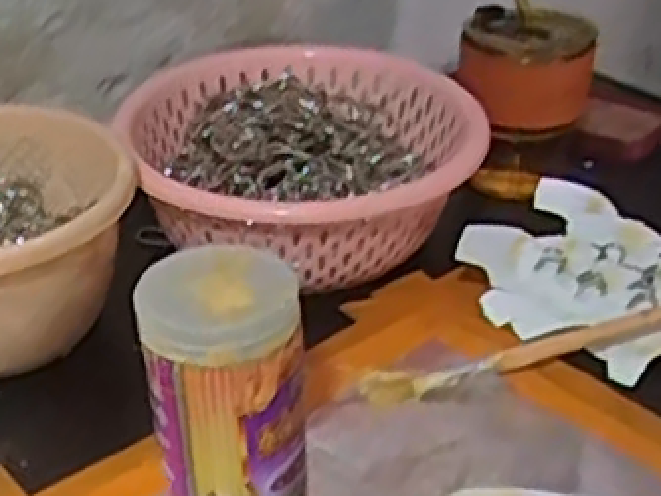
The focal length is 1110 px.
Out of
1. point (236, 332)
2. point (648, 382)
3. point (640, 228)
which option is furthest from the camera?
point (640, 228)

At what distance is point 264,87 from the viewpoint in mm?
729

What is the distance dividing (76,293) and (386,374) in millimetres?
168

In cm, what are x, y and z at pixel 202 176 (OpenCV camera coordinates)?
(-7.7, -4.3, 66.3)

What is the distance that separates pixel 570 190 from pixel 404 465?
22.6 cm

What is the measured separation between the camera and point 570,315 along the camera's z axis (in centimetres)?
61.1

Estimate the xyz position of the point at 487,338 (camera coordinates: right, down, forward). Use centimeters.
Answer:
(8.4, 4.9, 59.9)

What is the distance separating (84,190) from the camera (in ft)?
2.09

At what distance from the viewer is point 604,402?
1.885 feet

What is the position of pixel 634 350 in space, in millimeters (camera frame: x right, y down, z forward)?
(160, 55, 598)

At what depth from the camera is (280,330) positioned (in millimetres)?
429

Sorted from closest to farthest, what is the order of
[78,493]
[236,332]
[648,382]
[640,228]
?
1. [236,332]
2. [78,493]
3. [648,382]
4. [640,228]

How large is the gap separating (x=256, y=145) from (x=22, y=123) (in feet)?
0.49

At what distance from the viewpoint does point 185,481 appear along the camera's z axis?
1.520 feet

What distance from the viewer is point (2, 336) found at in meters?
0.56

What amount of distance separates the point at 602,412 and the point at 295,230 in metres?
0.18

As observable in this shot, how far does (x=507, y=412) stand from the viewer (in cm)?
55.8

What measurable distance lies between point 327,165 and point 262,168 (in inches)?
1.63

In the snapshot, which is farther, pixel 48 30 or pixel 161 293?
pixel 48 30

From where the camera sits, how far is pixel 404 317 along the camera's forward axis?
2.057 ft

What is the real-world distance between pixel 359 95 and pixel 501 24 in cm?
10.0

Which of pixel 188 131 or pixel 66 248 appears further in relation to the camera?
pixel 188 131

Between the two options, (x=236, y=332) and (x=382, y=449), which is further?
(x=382, y=449)
